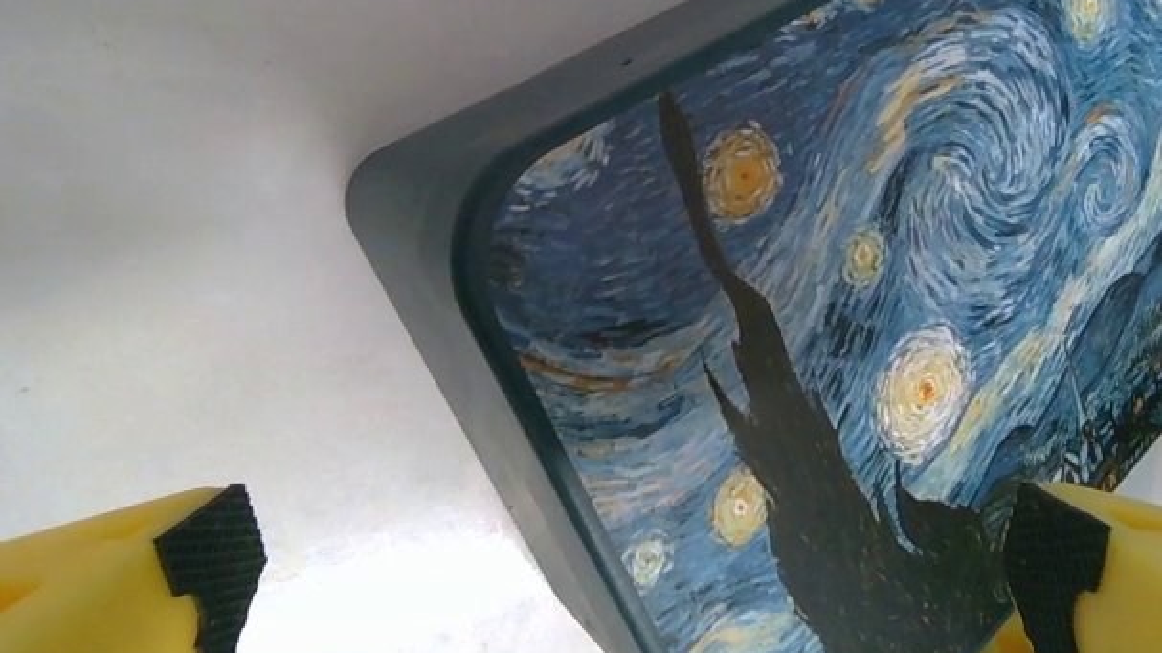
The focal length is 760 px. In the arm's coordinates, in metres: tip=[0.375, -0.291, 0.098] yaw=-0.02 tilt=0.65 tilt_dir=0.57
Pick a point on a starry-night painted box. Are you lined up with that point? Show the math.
Starry-night painted box: at (845, 253)
Going straight down, the gripper lands at: (619, 519)
Error right in the picture ≈ 0.037 m
Error up in the picture ≈ 0.032 m
Picture right, in the arm's axes = (cos(yaw), sin(yaw)) = (cos(-0.02), sin(-0.02)) = (1.000, -0.020)
Picture up, in the arm's axes = (-sin(yaw), cos(yaw)) = (0.020, 1.000)
Move = error right * picture right + error up * picture up = 0.037 * (1.000, -0.020) + 0.032 * (0.020, 1.000) = (0.038, 0.031) m
Target = tip + move = (0.375, -0.291) + (0.038, 0.031) = (0.413, -0.260) m
Length of the move = sqrt(0.038^2 + 0.031^2) = 0.049 m
Lined up (within 0.02 m)? 0.049 >= 0.02, so no
